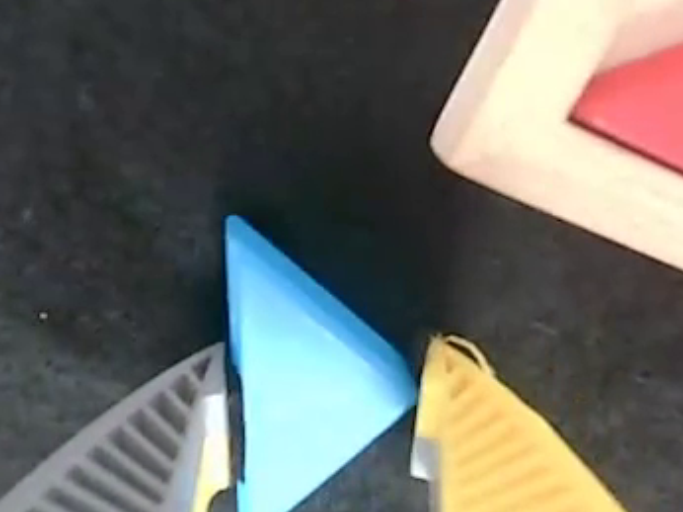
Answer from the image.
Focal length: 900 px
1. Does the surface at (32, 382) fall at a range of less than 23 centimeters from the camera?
Yep.
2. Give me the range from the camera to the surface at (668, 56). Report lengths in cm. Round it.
Looking through the camera, the surface at (668, 56) is about 10 centimeters away.
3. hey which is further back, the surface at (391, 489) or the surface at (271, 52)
Depth comparison of the surface at (391, 489) and the surface at (271, 52): the farther is the surface at (391, 489).
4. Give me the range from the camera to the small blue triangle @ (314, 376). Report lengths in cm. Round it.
The small blue triangle @ (314, 376) is at a depth of 11 centimeters.
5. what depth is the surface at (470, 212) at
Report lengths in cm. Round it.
The distance between the lens and the surface at (470, 212) is 11 centimeters.
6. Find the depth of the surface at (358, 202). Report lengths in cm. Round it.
Measured from the camera, the surface at (358, 202) is 10 centimeters away.
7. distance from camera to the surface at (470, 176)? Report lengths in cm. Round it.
Relative to the camera, the surface at (470, 176) sits at a depth of 10 centimeters.
